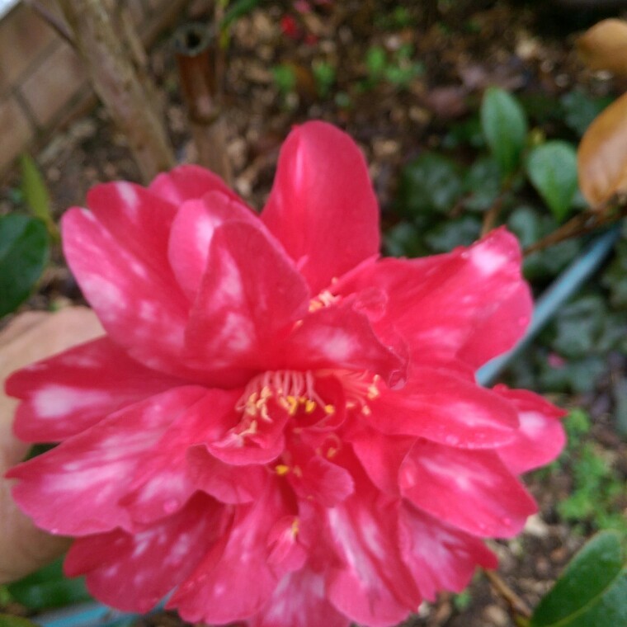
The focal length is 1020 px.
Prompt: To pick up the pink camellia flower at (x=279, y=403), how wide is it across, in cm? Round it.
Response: That'd be about 12 centimetres.

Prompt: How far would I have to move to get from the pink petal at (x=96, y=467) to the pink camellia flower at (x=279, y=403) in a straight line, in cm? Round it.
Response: It's about 4 centimetres.

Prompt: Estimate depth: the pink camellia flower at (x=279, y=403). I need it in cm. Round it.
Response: It's about 23 centimetres away.

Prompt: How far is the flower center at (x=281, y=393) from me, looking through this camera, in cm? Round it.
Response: About 23 centimetres from the camera.

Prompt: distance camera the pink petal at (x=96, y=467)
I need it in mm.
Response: I'd say 221 millimetres.

